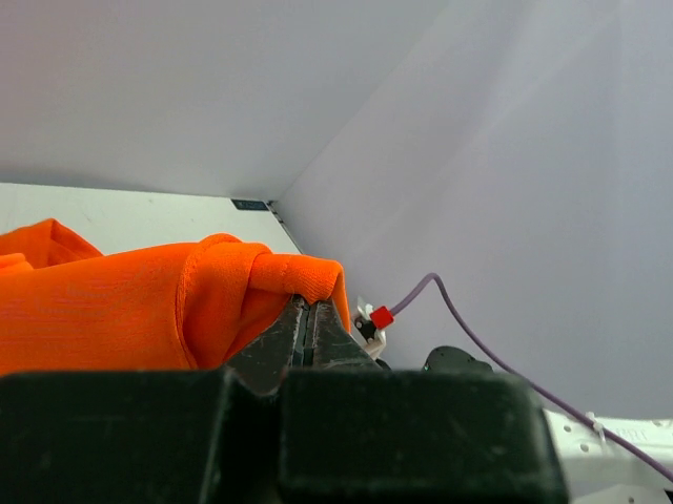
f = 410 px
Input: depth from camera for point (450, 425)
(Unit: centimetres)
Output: about 3.2 centimetres
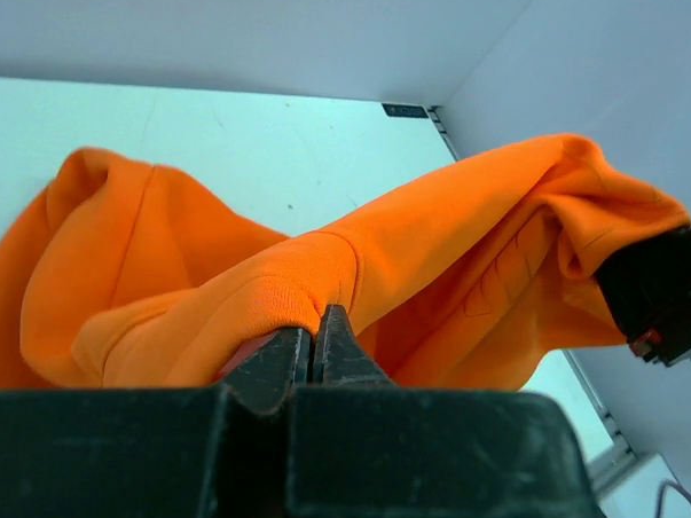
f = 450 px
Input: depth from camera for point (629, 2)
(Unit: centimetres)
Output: about 66.9 centimetres
